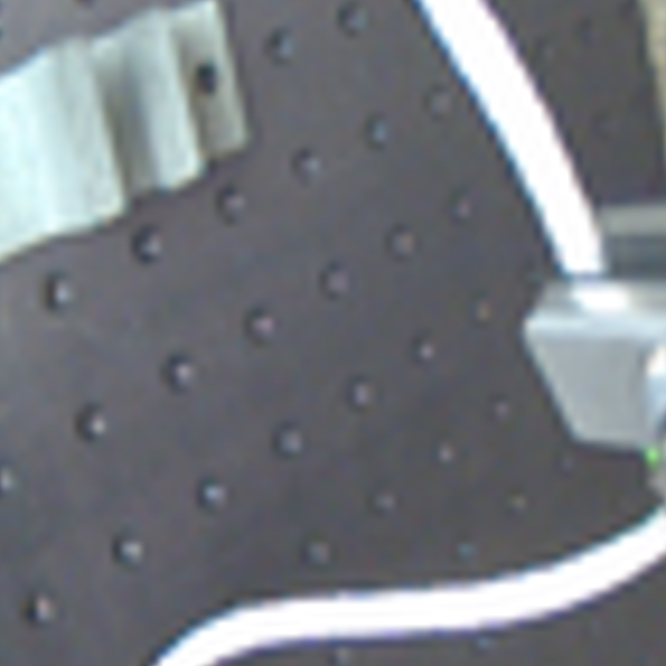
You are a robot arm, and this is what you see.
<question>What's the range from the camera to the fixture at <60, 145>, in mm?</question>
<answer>201</answer>
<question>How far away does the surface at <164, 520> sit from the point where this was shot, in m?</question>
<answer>0.239</answer>
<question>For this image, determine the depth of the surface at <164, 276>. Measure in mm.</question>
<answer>238</answer>
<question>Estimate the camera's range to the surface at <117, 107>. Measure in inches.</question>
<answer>8.9</answer>
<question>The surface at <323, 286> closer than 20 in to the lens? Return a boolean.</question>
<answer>True</answer>
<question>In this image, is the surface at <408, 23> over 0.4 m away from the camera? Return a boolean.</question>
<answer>False</answer>
